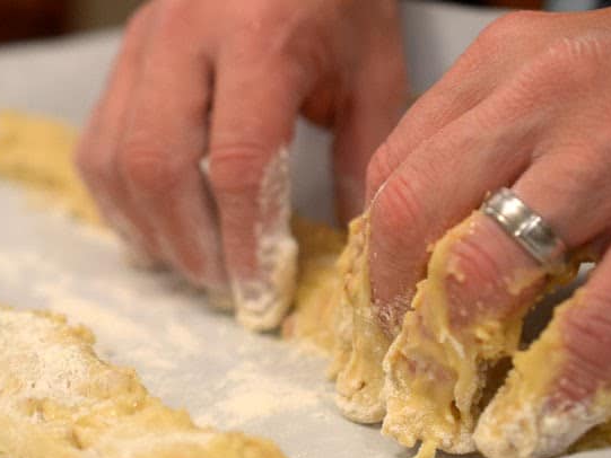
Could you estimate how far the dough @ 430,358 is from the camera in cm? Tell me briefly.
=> About 34.2 cm.
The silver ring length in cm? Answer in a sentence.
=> It measures roughly 2.3 cm.
